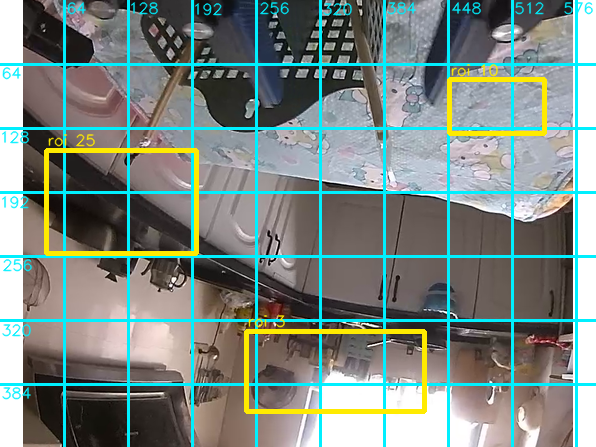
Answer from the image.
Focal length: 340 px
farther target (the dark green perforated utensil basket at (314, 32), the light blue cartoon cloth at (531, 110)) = The light blue cartoon cloth.
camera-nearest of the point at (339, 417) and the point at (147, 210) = The point at (147, 210).
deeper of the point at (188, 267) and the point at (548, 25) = The point at (188, 267).
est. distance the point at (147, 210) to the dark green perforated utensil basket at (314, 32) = 60.3 cm.
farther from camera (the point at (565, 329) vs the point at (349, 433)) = The point at (349, 433).
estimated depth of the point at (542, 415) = 126.0 cm.
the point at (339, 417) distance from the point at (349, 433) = 12.8 cm.
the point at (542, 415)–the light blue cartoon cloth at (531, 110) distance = 178.8 cm.
